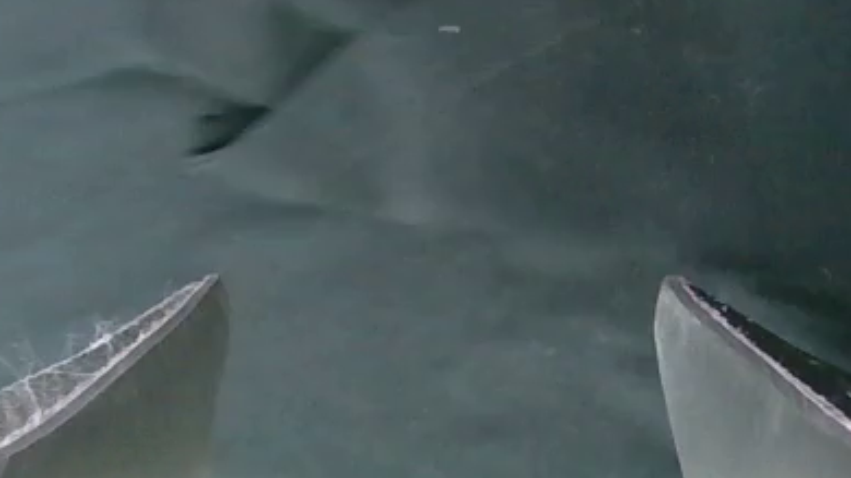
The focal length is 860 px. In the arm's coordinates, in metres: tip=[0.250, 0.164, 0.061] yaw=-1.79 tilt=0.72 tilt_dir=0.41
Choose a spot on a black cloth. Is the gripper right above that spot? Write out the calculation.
Black cloth: at (444, 1)
Spot straight below the gripper: (549, 213)
Gap right in the picture ≈ -0.026 m
Gap up in the picture ≈ 0.045 m
Picture right, in the arm's axes = (cos(yaw), sin(yaw)) = (cos(-1.79), sin(-1.79)) = (-0.217, -0.976)
Picture up, in the arm's axes = (-sin(yaw), cos(yaw)) = (0.976, -0.217)
Move = gap right × picture right + gap up × picture up = -0.026 × (-0.217, -0.976) + 0.045 × (0.976, -0.217) = (0.050, 0.016) m
Target = tip + move = (0.250, 0.164) + (0.050, 0.016) = (0.300, 0.180) m
Length of the move = √(0.050² + 0.016²) = 0.052 m
Lined up (within 0.02 m)? 0.052 ≥ 0.02, so no
